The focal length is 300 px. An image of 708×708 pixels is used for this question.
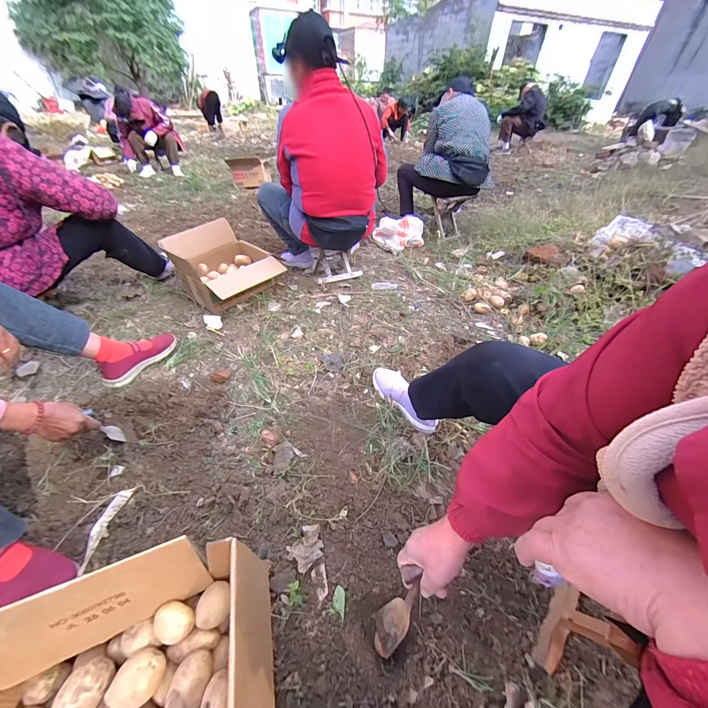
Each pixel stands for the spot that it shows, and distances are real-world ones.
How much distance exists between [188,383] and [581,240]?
2094 millimetres

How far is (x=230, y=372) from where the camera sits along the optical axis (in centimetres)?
105.7

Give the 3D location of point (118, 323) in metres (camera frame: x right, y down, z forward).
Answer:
(-0.955, -0.124, 1.234)

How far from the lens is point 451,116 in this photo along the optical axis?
1.937 meters

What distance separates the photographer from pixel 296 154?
1125 millimetres

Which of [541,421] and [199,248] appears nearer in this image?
[541,421]

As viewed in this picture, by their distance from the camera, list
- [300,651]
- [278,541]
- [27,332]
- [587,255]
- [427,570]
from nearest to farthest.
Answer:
[427,570]
[300,651]
[278,541]
[27,332]
[587,255]

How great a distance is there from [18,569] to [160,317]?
0.923 m

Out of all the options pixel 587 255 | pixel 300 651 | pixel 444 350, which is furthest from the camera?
pixel 587 255

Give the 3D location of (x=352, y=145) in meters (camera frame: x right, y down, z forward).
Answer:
(-0.007, -0.800, 1.169)

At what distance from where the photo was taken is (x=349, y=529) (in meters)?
0.675

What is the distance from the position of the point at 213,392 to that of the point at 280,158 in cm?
94.2

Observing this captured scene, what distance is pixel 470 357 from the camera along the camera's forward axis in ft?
1.847

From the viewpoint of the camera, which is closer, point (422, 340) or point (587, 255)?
point (422, 340)

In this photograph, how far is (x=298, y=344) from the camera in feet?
3.801

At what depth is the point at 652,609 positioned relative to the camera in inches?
6.94

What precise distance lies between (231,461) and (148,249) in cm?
114.4

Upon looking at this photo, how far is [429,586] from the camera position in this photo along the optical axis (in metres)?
0.435

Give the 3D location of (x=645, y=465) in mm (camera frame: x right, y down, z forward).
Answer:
(162, 62, 169)

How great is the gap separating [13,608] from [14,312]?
66.9 cm

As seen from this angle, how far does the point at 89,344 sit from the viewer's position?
889 millimetres

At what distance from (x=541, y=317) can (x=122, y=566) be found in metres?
1.609

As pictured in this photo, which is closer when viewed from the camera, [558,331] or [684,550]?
[684,550]
